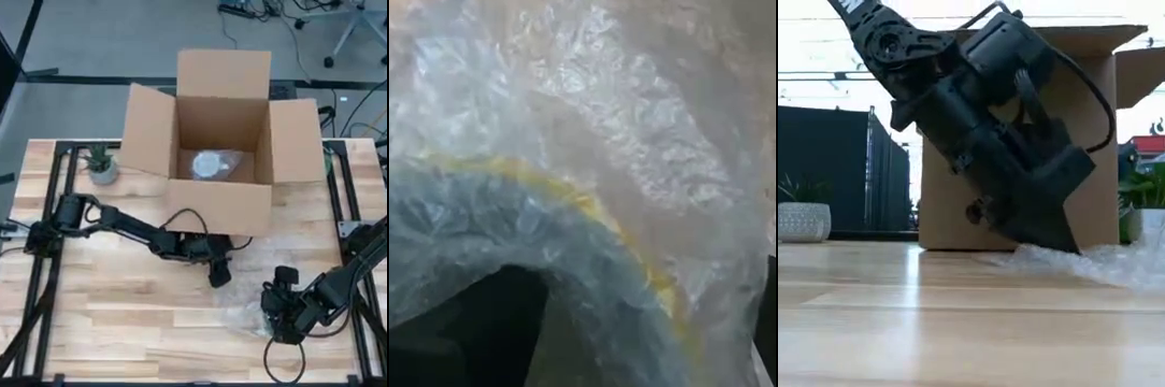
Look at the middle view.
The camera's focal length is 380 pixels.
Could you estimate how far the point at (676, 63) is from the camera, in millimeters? Approximately 172 mm
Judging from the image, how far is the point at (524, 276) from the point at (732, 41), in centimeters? Approximately 15.9 cm
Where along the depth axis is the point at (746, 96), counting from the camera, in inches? Approximately 7.0 in
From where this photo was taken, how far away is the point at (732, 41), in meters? Approximately 0.181 m
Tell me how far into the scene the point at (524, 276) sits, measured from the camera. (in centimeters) Approximately 8.5 cm
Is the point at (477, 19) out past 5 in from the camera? Yes
